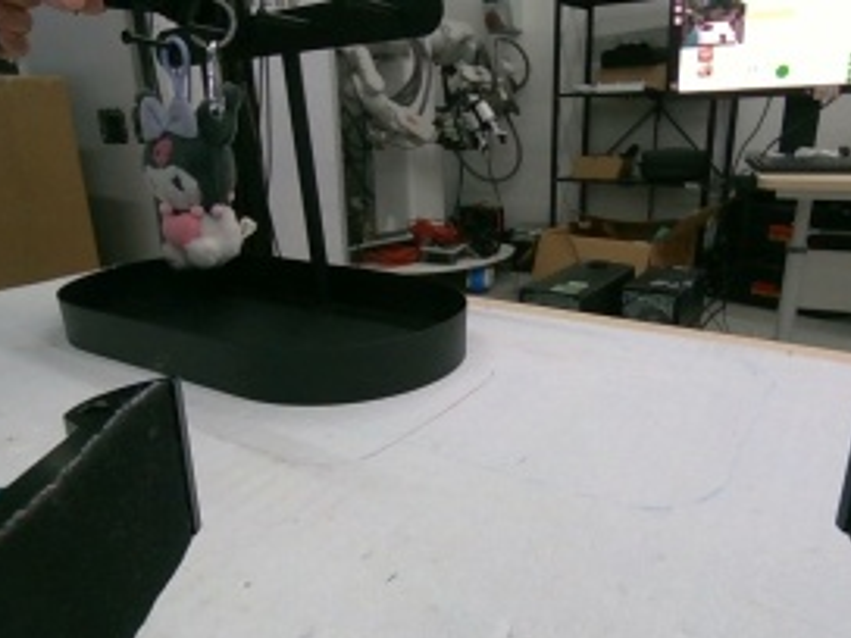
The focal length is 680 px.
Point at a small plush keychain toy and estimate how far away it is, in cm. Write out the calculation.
Location: (189, 132)
Endpoints: (145, 157), (229, 149)
Size in the image = sqrt((229 - 145)**2 + (157 - 149)**2) = 84 px
Physical size ~ 5.9 cm
Depth = focal length * physical size / size in the image = 680 * 5.9 / 84 = 47.8 cm
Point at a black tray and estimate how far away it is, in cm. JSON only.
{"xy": [286, 333], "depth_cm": 44.7}
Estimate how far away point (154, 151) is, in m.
0.476
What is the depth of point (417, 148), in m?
3.045
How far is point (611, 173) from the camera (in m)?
2.973
